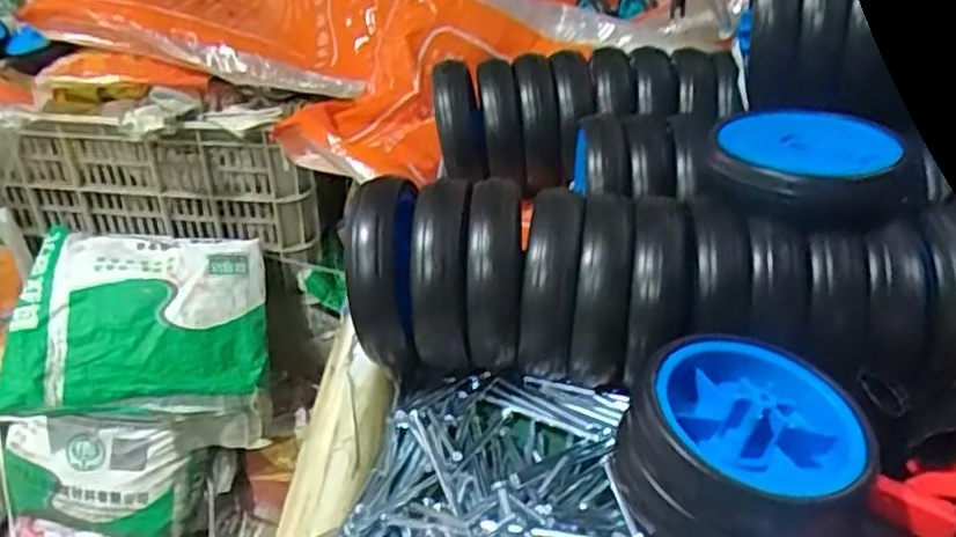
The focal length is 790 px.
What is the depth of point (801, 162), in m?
0.51
